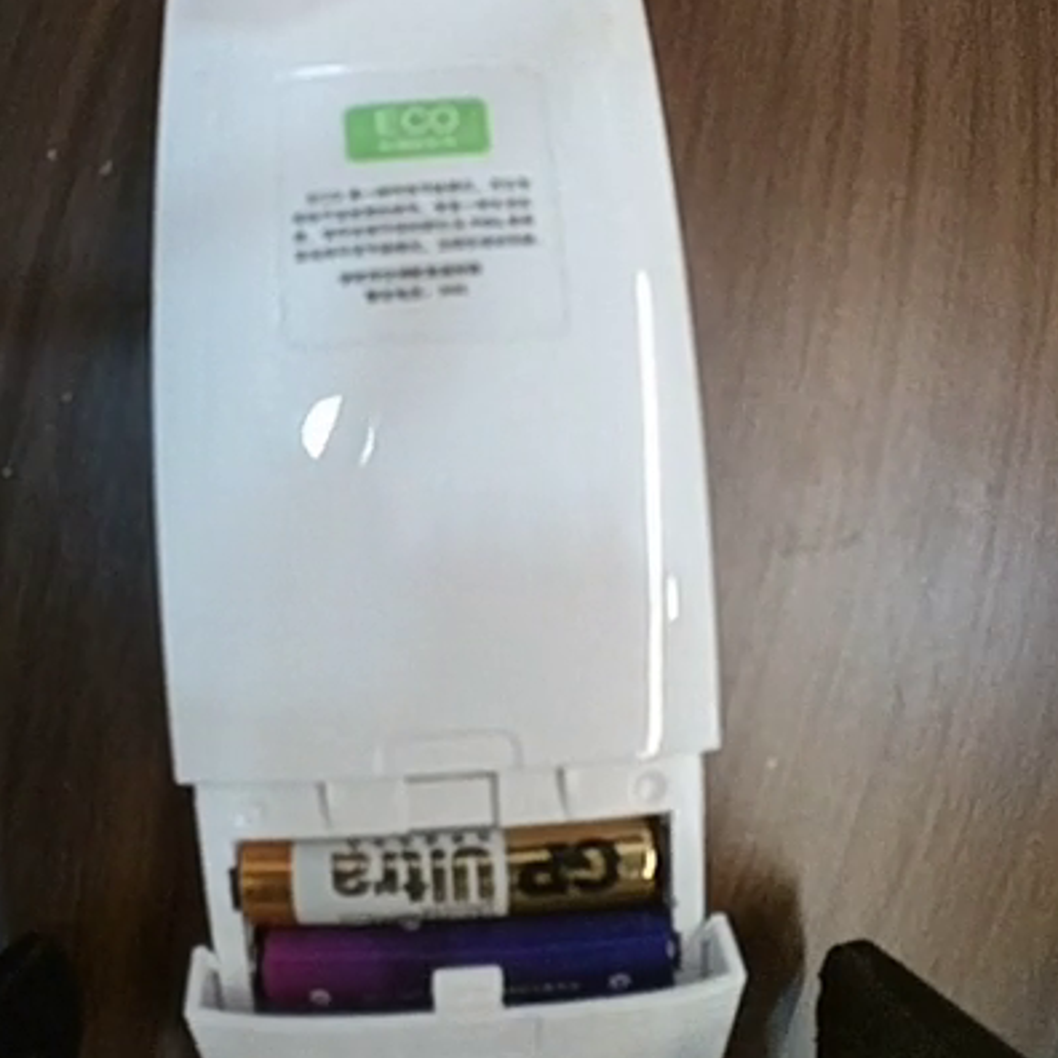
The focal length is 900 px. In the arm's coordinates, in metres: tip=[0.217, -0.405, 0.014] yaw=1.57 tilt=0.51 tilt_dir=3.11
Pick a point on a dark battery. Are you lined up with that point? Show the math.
Dark battery: pixel (613, 952)
Where the gripper would land: (446, 1004)
Offset right in the image ≈ 0.017 m
Offset up in the image ≈ 0.011 m
Image right, in the arm's axes = (cos(yaw), sin(yaw)) = (cos(1.57), sin(1.57)) = (0.001, 1.000)
Image up, in the arm's axes = (-sin(yaw), cos(yaw)) = (-1.000, 0.001)
Move = offset right × image right + offset up × image up = 0.017 × (0.001, 1.000) + 0.011 × (-1.000, 0.001) = (-0.011, 0.017) m
Target = tip + move = (0.217, -0.405) + (-0.011, 0.017) = (0.206, -0.388) m
Length of the move = √((-0.011)² + 0.017²) = 0.02025 m
Lined up (within 0.02 m)? 0.02025 ≥ 0.02, so no
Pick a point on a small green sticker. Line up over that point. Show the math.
Small green sticker: pixel (404, 129)
Where the gripper would land: (446, 1004)
Offset right in the image ≈ -0.005 m
Offset up in the image ≈ 0.094 m
Image right, in the arm's axes = (cos(yaw), sin(yaw)) = (cos(1.57), sin(1.57)) = (0.001, 1.000)
Image up, in the arm's axes = (-sin(yaw), cos(yaw)) = (-1.000, 0.001)
Move = offset right × image right + offset up × image up = -0.005 × (0.001, 1.000) + 0.094 × (-1.000, 0.001) = (-0.094, -0.005) m
Target = tip + move = (0.217, -0.405) + (-0.094, -0.005) = (0.123, -0.410) m
Length of the move = √((-0.094)² + (-0.005)²) = 0.094 m
Lined up to begin with (within 0.02 m)? 0.094 ≥ 0.02, so no
